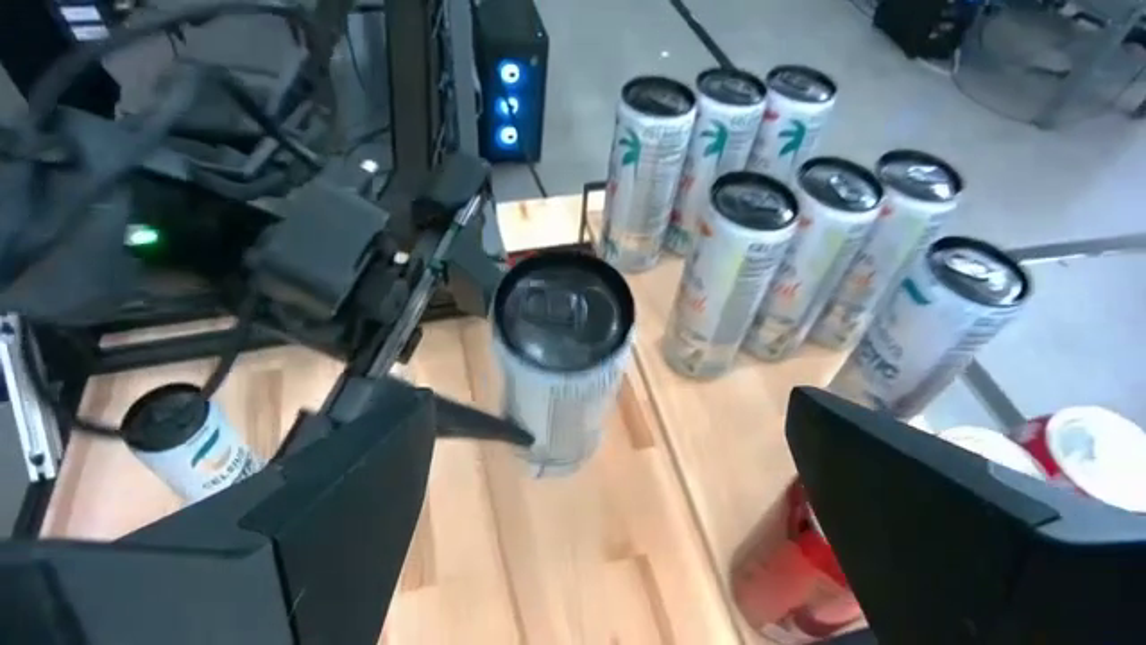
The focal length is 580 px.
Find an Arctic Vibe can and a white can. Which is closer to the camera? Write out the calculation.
Arctic Vibe can: pixel (837, 187), depth ≈ 36.0 cm
White can: pixel (801, 88), depth ≈ 43.8 cm
Comparison: 36.0 < 43.8
Answer: Arctic Vibe can
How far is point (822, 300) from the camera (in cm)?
41.2
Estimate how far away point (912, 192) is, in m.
0.364
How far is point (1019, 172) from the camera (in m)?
2.393
